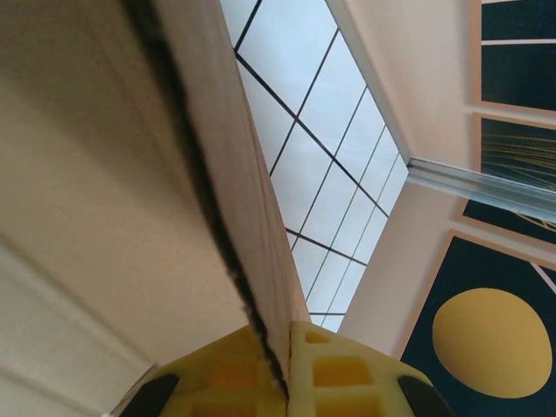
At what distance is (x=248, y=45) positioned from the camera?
255mm

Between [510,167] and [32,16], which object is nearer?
[32,16]

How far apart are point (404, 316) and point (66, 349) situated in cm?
60.0

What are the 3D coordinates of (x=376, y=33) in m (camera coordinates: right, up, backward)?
(0.107, 0.190, -0.376)

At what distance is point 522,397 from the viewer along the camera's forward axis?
555mm

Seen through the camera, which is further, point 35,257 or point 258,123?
point 258,123

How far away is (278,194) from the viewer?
349mm

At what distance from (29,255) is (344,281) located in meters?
0.48

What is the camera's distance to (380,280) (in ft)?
2.28

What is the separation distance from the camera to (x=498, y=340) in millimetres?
588

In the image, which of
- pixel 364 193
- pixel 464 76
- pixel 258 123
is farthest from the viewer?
pixel 364 193

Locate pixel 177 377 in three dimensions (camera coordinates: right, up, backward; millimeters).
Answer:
(-18, -31, -63)

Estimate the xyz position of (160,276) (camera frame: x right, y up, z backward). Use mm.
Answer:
(-87, -50, -256)

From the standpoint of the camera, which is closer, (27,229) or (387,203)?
(27,229)

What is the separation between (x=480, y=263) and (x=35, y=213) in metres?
0.68

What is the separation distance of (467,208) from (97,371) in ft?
2.16

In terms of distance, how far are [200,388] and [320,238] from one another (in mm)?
403

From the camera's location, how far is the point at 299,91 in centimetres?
31.9

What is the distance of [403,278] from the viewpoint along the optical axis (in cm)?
68.5

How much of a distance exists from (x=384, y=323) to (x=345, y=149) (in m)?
0.41

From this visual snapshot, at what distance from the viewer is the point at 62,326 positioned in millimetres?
209

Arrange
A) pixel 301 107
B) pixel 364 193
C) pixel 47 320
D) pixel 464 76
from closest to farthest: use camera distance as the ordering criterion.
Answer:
pixel 47 320 → pixel 301 107 → pixel 464 76 → pixel 364 193

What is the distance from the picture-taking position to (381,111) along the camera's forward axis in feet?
1.56
